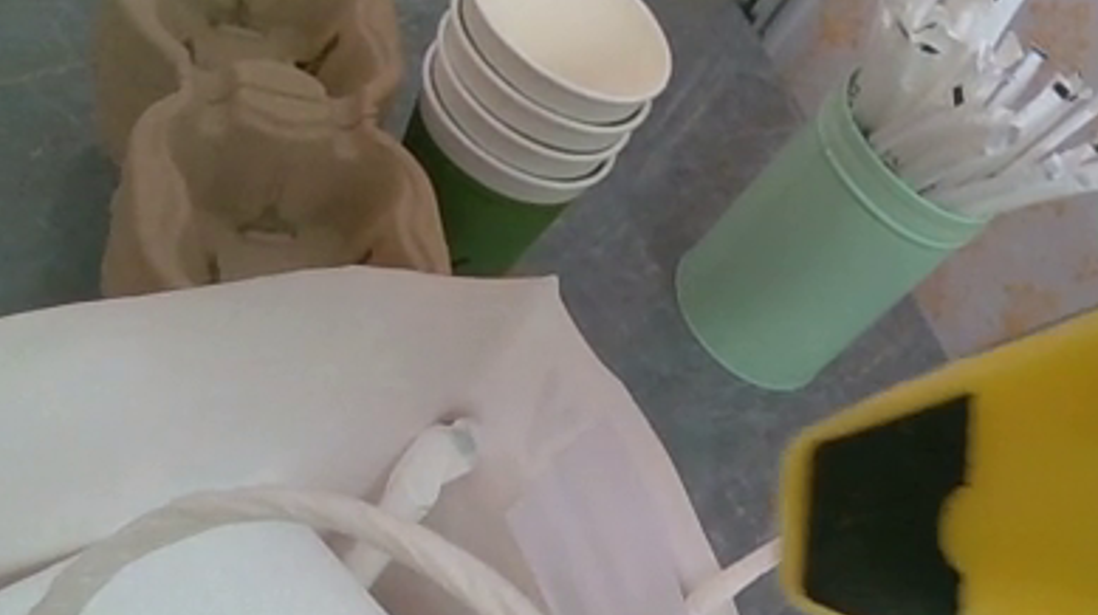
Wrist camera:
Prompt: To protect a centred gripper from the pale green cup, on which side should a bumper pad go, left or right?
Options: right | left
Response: right

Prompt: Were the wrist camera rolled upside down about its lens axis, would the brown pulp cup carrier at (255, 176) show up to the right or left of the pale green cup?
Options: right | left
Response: right

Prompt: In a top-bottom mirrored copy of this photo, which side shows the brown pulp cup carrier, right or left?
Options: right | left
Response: left

